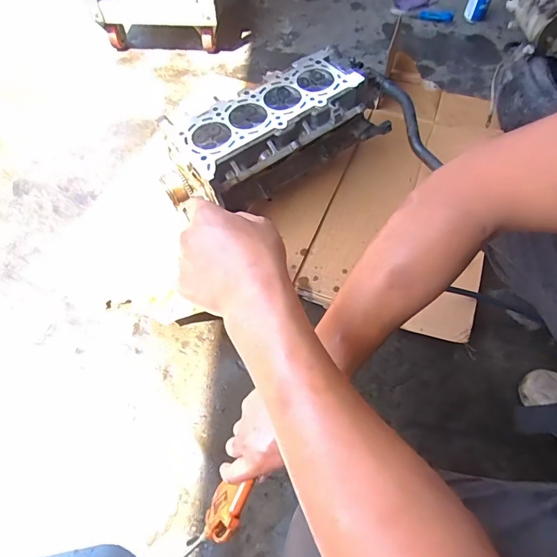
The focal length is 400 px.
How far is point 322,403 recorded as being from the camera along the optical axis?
239mm

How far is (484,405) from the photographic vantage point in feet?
2.11

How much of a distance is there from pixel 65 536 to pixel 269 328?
0.52 metres

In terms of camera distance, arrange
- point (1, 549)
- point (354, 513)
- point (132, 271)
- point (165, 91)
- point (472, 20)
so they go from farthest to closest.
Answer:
point (472, 20) > point (165, 91) > point (132, 271) > point (1, 549) > point (354, 513)

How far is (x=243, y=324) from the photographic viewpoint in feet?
0.91

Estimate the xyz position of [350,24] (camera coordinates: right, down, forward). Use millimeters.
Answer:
(247, -868, 1351)

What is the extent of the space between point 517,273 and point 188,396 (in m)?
0.51

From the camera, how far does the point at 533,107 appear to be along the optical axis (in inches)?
35.61

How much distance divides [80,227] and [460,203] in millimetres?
772

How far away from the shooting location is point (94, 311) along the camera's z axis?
73.0 centimetres

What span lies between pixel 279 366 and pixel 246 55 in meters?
1.20

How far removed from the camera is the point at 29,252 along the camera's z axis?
2.658ft

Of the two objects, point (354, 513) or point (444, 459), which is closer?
point (354, 513)

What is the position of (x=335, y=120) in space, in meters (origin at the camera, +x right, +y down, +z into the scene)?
(0.109, -0.301, 0.753)

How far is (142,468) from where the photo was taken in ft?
1.95

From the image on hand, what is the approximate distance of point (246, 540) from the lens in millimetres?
542

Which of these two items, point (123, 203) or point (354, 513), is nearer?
point (354, 513)

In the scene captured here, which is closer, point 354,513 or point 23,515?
point 354,513

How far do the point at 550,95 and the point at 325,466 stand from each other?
1.02 metres

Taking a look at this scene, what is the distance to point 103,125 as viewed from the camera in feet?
3.46

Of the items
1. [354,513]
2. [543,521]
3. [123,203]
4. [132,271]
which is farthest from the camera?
[123,203]

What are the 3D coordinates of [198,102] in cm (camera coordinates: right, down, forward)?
(-21.8, -48.2, 108.3)

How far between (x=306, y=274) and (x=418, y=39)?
1.03m
